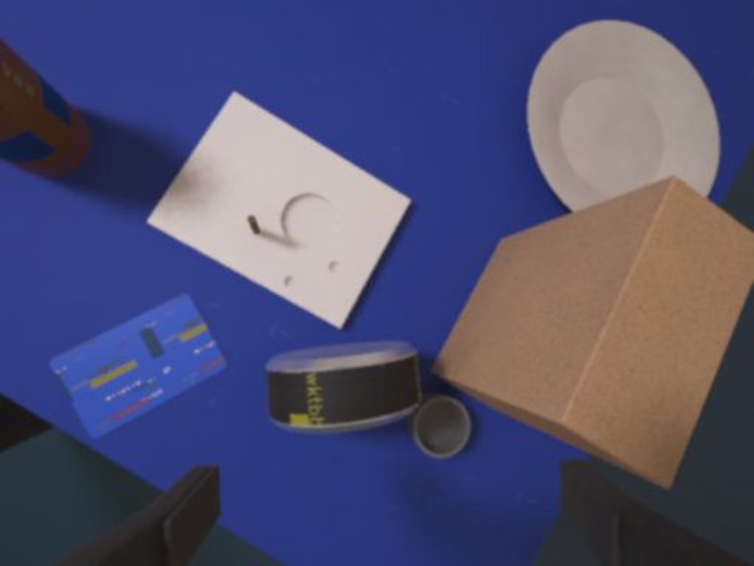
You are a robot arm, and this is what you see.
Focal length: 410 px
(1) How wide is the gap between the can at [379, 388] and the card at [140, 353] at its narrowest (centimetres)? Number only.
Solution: 3.8
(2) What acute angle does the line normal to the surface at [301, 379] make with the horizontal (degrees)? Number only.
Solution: 55
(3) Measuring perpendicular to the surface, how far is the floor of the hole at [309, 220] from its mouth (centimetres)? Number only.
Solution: 0.4
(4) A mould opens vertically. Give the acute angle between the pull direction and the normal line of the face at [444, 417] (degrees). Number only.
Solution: 0
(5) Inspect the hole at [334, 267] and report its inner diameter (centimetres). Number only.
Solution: 0.8
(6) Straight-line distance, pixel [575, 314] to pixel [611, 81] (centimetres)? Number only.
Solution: 26.1
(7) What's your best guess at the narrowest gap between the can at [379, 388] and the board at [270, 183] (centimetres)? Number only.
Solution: 1.1
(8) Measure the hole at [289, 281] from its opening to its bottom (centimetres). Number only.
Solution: 0.3
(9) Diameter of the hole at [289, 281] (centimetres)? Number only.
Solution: 0.7
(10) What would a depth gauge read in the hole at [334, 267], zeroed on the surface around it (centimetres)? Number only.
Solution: 0.3
